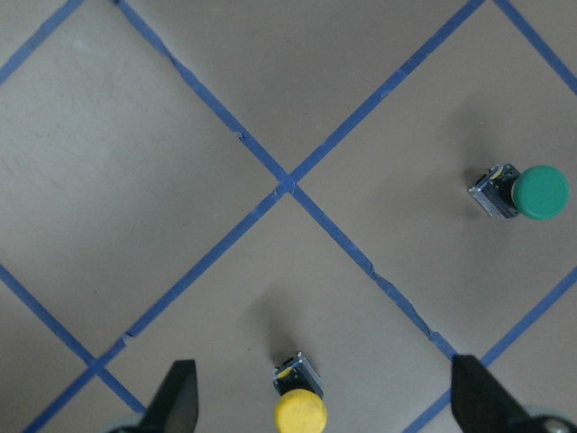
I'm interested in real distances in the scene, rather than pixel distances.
(1) Measure how far the point at (x=470, y=34) and the point at (x=184, y=172) are from each other. Round it.
Solution: They're about 0.28 m apart.
(2) Any idea how far the point at (x=64, y=329) is from the point at (x=485, y=23)? Round it.
Solution: They're about 0.46 m apart.
(3) Estimate the real-world distance between the point at (x=299, y=253) and the point at (x=70, y=344). Round it.
Solution: About 0.22 m.
(4) Report the depth value at the point at (x=64, y=329). Round it.
Solution: Estimated at 0.37 m.
(5) is the point at (x=70, y=344) closer than 0.2 m to the camera
Answer yes or no.
Solution: no
(6) Please report the distance between the lens and the point at (x=299, y=253). Round it.
Solution: Its depth is about 0.37 m.
